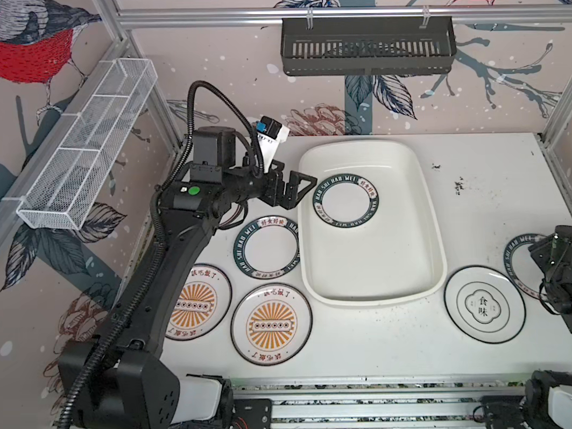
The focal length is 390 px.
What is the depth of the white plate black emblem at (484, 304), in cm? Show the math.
Physical size ≈ 18.0 cm
Edges: (476, 342), (493, 266)
Size in the image = sqrt((493 - 476)^2 + (342 - 266)^2) = 78 px
Distance = focal length * physical size / size in the image = 390 * 18.0 / 78 = 90.0 cm
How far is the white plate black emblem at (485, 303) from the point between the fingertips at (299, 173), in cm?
51.7
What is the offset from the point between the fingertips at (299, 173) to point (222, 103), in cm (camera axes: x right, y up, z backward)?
-11.6, 11.7, 11.8
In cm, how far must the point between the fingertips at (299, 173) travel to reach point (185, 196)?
26.6
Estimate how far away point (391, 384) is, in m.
0.815
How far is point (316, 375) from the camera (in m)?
0.815
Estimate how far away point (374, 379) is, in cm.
81.4
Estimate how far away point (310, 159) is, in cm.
108.1
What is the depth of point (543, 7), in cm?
93.8
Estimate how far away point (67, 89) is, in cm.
82.1
